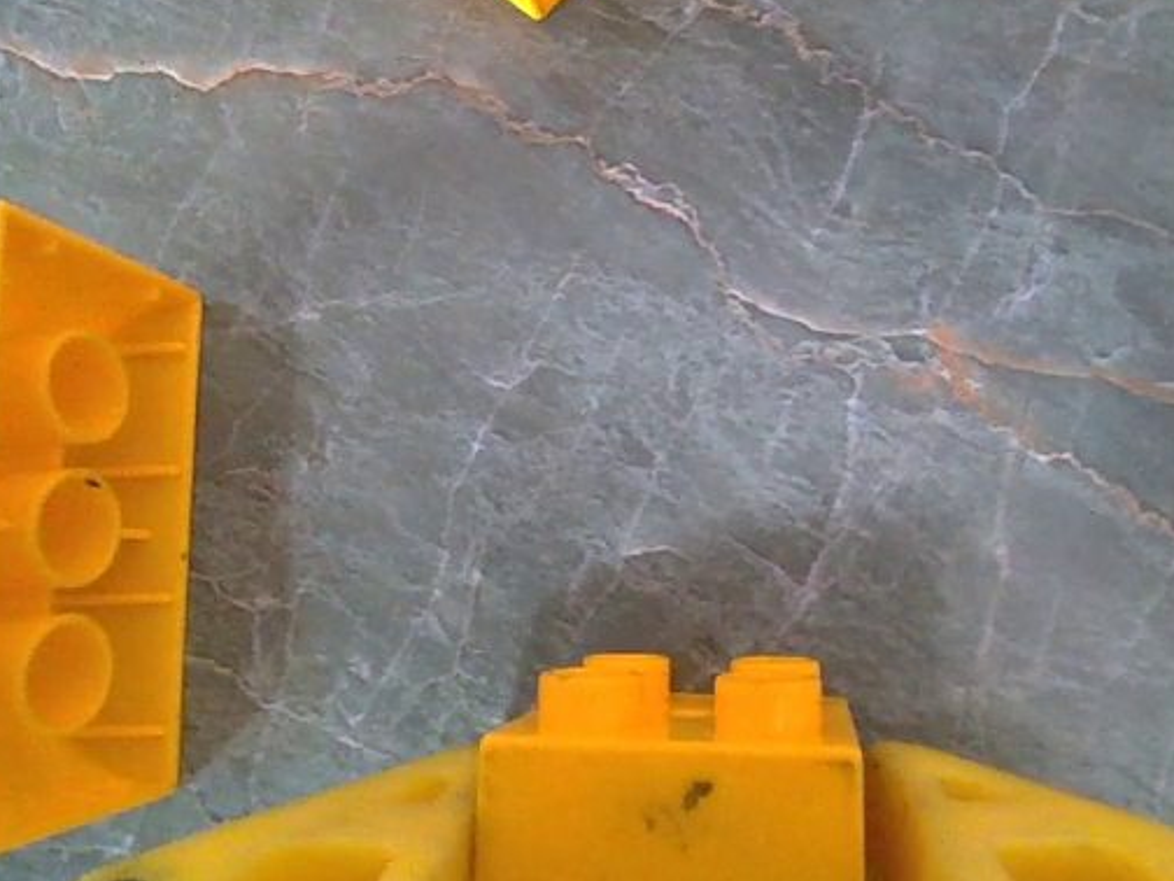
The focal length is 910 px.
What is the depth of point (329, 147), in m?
0.121
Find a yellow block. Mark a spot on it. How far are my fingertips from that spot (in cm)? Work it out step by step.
Where the fingertips would meet: pixel (693, 787), depth ≈ 9.3 cm
Yellow block: pixel (66, 346), depth ≈ 10.0 cm
Ahead = object depth − fingertip depth = 10.0 − 9.3 = 0.7 cm
Right of the fingertips ≈ -7.0 cm
Down from the fingertips ≈ -4.6 cm
Distance = √(ahead² + right² + down²) = √(0.7² + (-7.0)² + (-4.6)²) = 8.4 cm
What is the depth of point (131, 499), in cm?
11.2
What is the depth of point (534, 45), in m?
0.120
